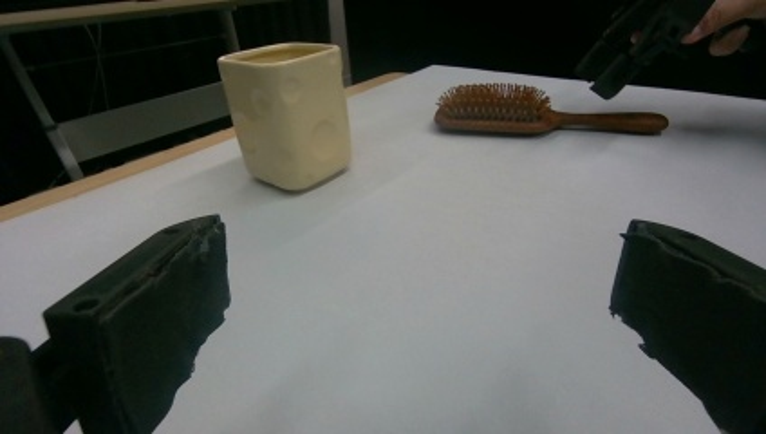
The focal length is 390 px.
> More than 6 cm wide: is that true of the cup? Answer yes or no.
Yes.
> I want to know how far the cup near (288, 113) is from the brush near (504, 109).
23.3 cm.
